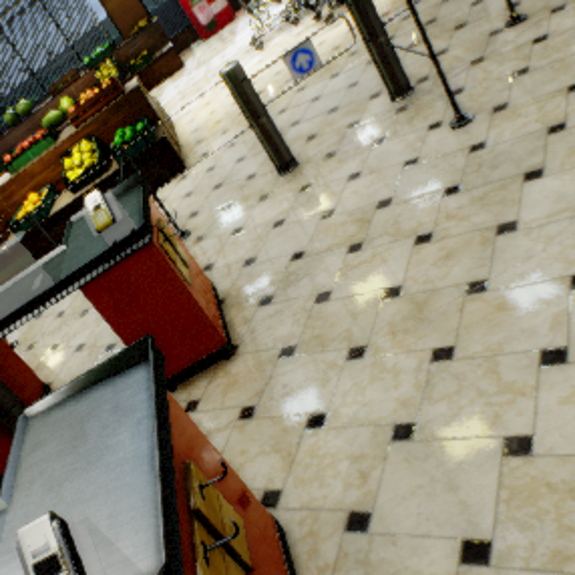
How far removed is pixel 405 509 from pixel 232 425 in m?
1.11

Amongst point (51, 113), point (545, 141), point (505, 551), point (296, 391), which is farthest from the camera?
point (51, 113)

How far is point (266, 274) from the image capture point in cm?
444

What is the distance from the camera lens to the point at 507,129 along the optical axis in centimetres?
437

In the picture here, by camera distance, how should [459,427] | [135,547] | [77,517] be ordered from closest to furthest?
[135,547]
[77,517]
[459,427]

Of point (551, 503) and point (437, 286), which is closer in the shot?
point (551, 503)

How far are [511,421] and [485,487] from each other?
0.99ft

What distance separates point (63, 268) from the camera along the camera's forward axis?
3.55 metres

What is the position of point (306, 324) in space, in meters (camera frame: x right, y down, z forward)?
(0.07, 0.22, 3.73)

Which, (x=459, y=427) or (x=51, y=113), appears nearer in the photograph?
(x=459, y=427)

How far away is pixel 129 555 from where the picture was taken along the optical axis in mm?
1543

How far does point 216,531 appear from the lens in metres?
1.80

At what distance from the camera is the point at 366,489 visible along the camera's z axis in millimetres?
2627

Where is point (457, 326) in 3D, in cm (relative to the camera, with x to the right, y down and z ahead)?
(72, 19, 315)

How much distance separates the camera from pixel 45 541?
1191 mm

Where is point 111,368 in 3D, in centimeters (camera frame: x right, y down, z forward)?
(-66, 31, 231)

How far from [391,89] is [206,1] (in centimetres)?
969

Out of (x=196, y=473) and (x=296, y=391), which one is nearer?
(x=196, y=473)

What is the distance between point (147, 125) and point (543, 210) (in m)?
4.93

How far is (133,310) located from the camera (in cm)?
353

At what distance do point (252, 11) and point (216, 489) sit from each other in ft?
31.9

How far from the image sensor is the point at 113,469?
1853mm

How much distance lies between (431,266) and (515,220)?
17.6 inches
